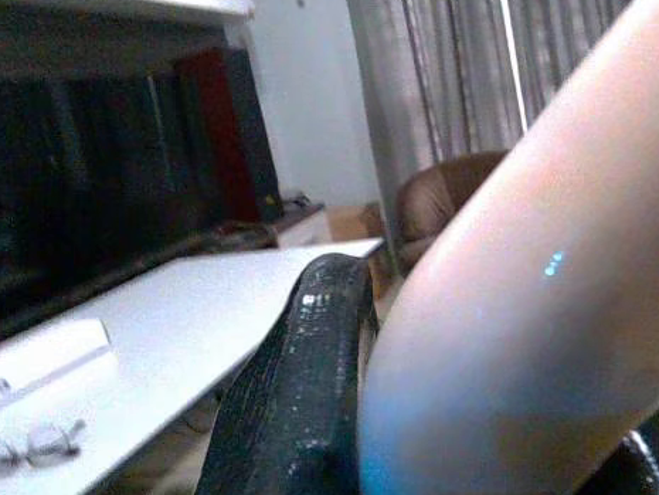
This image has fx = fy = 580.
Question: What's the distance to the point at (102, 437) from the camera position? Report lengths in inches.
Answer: I'd say 29.3 in.

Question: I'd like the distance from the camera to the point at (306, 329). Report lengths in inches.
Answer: The point at (306, 329) sits about 2.8 in away.

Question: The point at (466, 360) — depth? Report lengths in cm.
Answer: Roughly 6.6 cm from the viewpoint.

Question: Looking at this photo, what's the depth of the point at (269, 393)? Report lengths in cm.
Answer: It's about 6.2 cm away.

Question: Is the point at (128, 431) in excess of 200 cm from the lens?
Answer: nope

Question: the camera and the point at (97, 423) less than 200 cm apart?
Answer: yep

